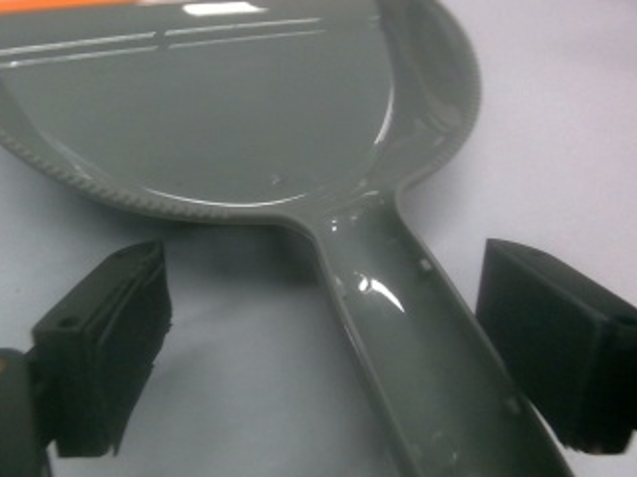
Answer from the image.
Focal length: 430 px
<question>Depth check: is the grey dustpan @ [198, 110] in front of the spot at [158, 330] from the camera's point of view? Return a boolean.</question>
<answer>False</answer>
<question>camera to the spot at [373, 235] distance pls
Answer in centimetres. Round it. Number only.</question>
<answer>10</answer>
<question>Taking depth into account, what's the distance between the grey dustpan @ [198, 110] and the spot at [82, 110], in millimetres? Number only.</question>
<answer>41</answer>
